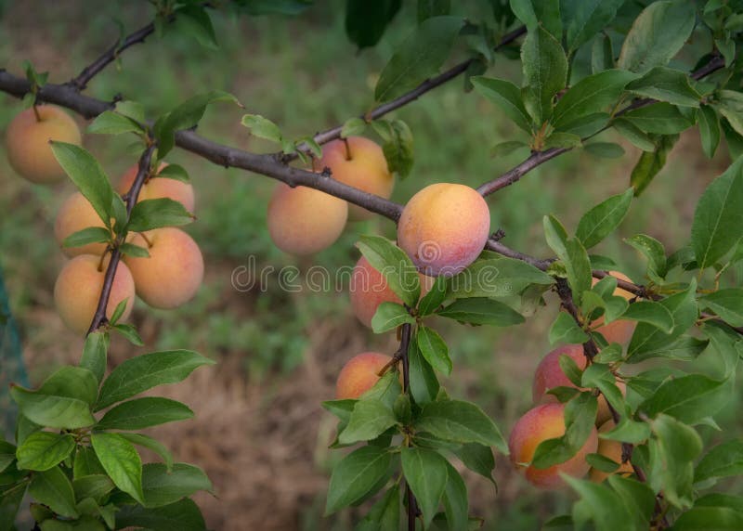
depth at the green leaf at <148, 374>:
52.0 centimetres
